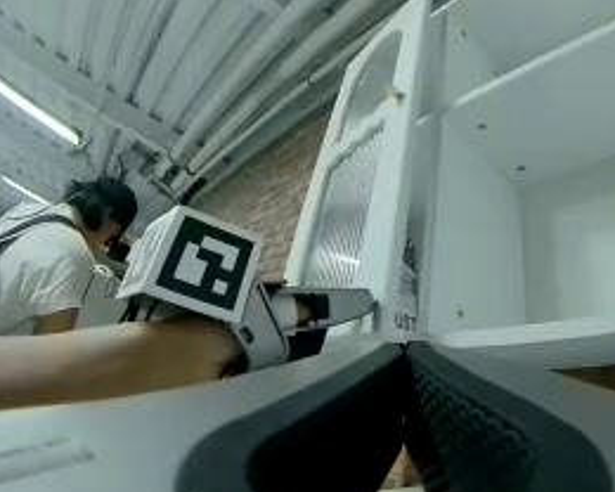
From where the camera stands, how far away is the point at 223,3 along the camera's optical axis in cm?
176.3

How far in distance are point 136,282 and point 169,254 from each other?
0.102 ft

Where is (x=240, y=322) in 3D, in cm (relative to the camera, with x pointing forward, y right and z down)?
(23.9, -4.4, 4.9)

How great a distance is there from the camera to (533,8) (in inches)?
19.32

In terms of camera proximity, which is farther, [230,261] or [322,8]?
[322,8]

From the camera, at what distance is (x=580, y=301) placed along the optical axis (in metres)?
0.416

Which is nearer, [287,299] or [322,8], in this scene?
[287,299]

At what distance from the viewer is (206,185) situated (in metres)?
3.233

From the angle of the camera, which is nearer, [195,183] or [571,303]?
[571,303]

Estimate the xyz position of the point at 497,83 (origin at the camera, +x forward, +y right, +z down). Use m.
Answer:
(0.378, 0.236, -0.205)

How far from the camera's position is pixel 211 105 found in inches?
78.65

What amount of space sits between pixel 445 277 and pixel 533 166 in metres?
0.292

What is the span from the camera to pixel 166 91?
102.38 inches

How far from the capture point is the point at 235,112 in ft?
6.725

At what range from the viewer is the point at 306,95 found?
1789mm

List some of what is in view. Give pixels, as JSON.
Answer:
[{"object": "door", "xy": [363, 171]}]

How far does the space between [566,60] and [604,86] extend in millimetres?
71

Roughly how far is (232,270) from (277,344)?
0.185 feet
